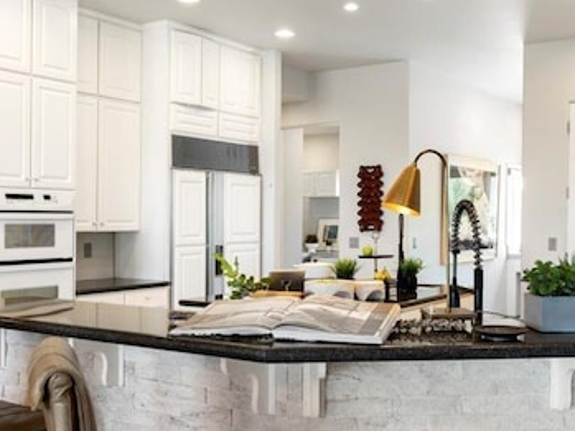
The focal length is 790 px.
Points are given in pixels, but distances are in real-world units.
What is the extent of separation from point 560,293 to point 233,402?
0.92 metres

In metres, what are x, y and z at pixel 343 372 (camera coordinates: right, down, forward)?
(0.14, 0.40, 2.06)

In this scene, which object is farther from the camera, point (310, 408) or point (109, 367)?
point (109, 367)

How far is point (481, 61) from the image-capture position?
7.52 meters

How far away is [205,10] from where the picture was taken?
18.7 feet

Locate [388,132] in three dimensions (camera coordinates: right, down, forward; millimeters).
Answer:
(968, -804, 7622)

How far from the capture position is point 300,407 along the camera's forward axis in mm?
2044

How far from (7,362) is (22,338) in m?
0.12

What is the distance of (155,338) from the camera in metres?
1.97

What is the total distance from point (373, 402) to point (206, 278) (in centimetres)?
443

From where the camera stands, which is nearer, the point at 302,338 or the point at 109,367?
the point at 302,338

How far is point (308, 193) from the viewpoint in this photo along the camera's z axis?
29.3 ft

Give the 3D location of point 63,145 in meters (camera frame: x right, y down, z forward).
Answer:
(-1.46, -0.46, 5.13)

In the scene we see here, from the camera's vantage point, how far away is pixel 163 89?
602 cm

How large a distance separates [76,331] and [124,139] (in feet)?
12.9

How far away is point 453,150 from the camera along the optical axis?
8489 millimetres

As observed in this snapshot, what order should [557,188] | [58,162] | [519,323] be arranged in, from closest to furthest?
1. [519,323]
2. [58,162]
3. [557,188]

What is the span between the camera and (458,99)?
856 cm

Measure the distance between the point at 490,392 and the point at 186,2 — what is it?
411cm

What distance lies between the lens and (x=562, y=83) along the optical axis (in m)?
6.58

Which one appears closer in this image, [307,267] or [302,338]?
[302,338]

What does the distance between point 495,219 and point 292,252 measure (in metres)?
2.69

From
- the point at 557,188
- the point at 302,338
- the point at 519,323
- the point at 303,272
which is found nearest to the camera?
the point at 302,338
